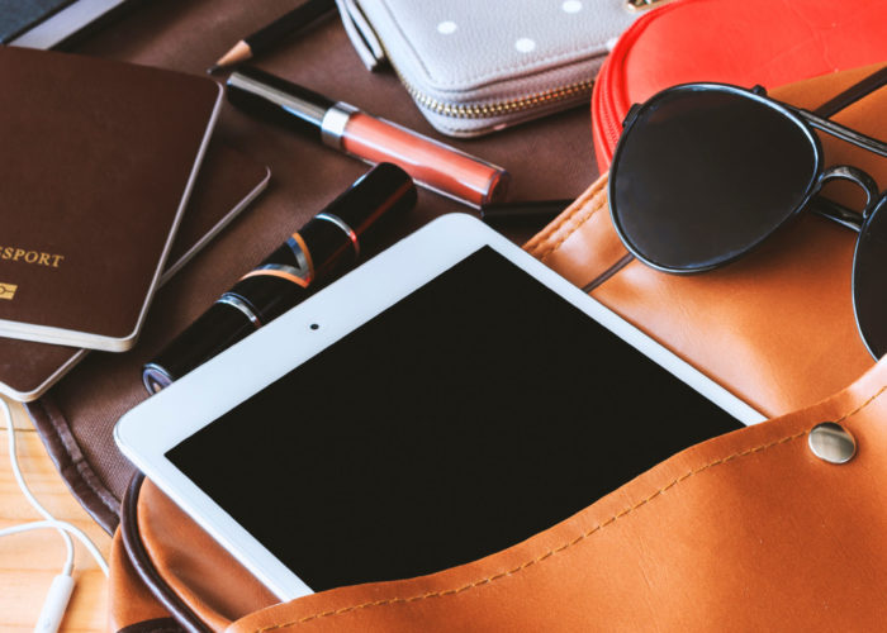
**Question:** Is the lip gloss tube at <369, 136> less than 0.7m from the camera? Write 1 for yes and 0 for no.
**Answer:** 1

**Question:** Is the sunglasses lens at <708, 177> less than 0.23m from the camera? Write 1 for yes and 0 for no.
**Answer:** 0

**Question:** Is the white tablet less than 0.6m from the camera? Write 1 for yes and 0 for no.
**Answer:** 1

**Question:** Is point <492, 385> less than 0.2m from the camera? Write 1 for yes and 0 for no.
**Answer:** 0

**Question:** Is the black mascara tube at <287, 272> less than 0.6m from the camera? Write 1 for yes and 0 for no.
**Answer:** 1

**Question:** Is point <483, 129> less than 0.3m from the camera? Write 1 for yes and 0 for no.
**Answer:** 0

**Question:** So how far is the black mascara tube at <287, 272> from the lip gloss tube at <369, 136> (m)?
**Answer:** 0.069m

